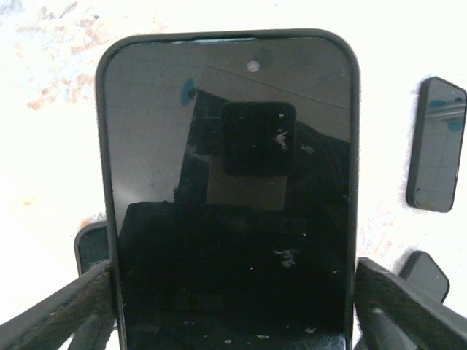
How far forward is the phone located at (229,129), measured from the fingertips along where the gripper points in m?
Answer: 0.008m.
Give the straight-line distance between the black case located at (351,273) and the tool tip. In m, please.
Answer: 0.036m.
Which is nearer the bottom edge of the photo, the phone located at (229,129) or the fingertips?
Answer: The fingertips.
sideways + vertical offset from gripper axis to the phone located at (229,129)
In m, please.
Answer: 0.002m to the left, 0.048m up.
